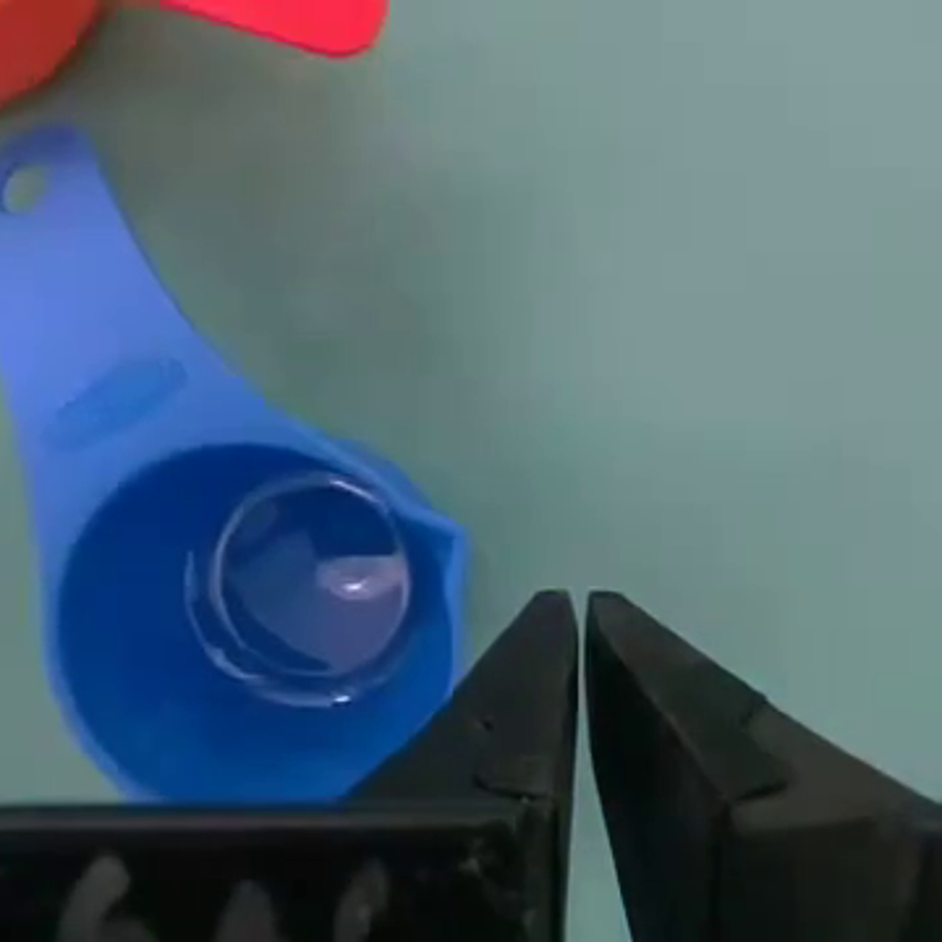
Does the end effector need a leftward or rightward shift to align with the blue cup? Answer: left
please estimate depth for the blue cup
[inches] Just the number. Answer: 7.2
